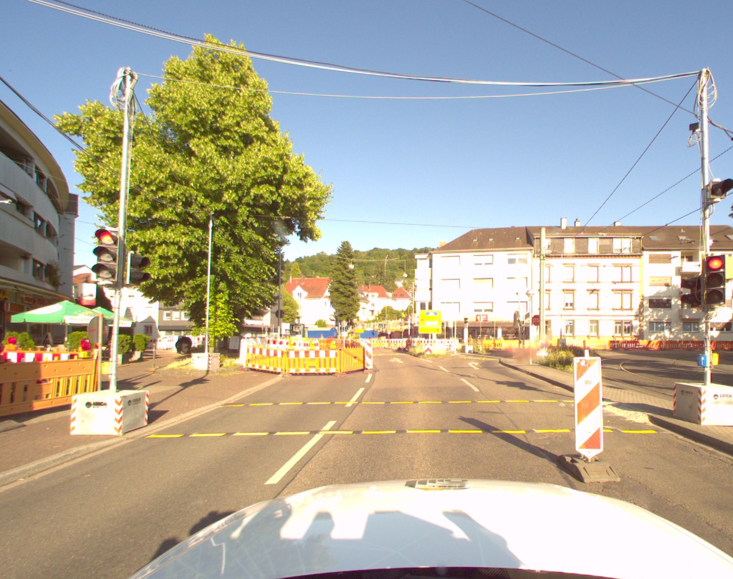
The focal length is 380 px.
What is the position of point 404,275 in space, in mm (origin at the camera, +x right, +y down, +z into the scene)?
(4530, -1502, 44145)

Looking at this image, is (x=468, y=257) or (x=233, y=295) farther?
(x=468, y=257)

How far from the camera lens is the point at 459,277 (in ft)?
159

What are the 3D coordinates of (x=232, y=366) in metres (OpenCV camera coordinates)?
(-5.52, 3.28, 17.26)

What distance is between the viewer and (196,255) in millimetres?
19863

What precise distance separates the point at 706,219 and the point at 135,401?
33.5ft

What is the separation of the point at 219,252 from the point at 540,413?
15.3 m

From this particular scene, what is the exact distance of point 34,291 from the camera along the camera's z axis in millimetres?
22742

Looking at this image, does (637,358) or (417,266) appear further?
(417,266)

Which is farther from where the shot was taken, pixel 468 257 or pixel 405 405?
pixel 468 257

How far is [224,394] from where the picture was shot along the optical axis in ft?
36.0

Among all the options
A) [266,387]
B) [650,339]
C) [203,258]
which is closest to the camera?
[266,387]

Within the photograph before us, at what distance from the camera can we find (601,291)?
4309 centimetres

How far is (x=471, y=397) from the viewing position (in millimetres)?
9045

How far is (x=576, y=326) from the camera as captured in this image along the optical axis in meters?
43.2

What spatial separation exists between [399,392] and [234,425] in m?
4.41

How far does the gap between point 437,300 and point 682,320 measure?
29.8 m

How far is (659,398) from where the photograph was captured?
7.79 meters

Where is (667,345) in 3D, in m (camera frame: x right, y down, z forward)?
(31.35, 5.53, 35.14)

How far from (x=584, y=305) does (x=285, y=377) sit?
40.8 meters

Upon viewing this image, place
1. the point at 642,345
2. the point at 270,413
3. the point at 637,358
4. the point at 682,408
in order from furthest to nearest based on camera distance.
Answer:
the point at 642,345, the point at 637,358, the point at 270,413, the point at 682,408

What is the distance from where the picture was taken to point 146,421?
7.34 metres

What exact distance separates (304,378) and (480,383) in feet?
22.5
